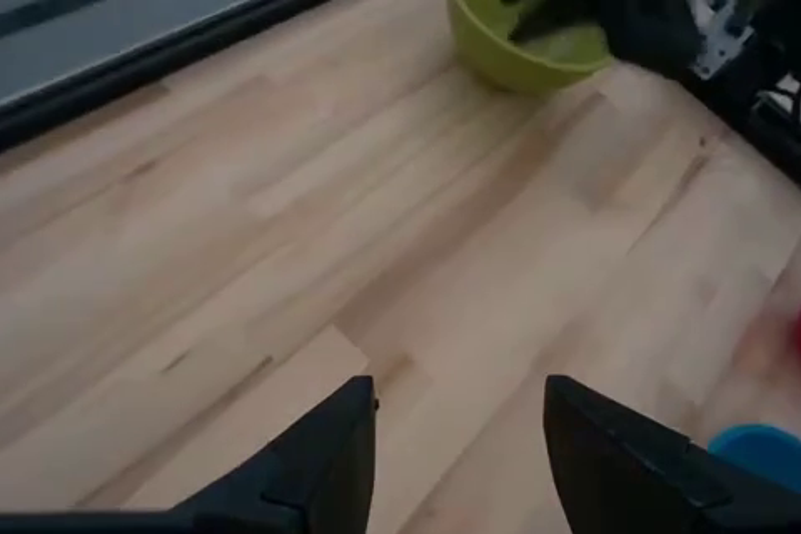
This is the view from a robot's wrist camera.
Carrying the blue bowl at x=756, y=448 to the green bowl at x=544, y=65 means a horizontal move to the left in the frame.
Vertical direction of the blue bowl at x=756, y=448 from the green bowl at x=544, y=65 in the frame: down
